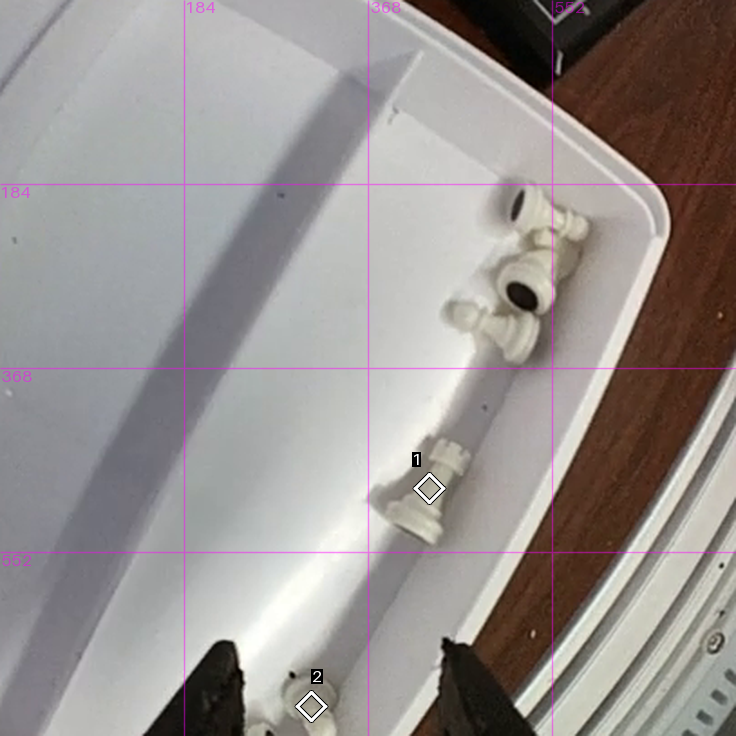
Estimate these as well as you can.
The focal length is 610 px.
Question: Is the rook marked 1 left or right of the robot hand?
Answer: Right.

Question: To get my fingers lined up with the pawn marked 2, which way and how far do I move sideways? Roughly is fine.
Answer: Left 0.01 m.

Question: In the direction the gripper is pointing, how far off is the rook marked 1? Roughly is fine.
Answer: 0.07 m.

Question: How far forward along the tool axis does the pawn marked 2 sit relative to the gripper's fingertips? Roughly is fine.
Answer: 0.04 m.

